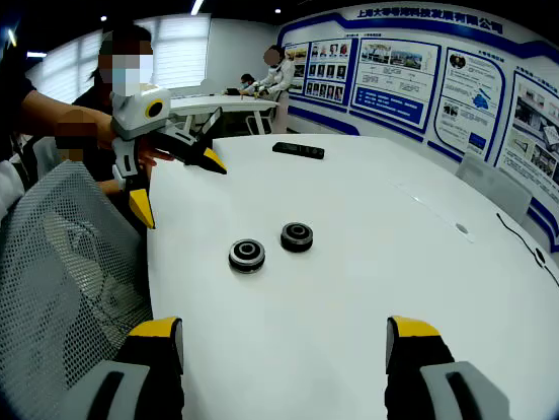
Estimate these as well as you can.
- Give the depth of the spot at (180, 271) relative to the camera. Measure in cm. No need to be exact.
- 23 cm
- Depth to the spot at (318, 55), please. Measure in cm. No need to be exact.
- 269 cm
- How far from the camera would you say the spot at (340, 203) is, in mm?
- 402 mm
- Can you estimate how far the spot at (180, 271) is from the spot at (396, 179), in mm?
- 598 mm
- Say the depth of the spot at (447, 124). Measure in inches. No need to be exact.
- 59 in
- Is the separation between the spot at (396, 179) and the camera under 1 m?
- yes
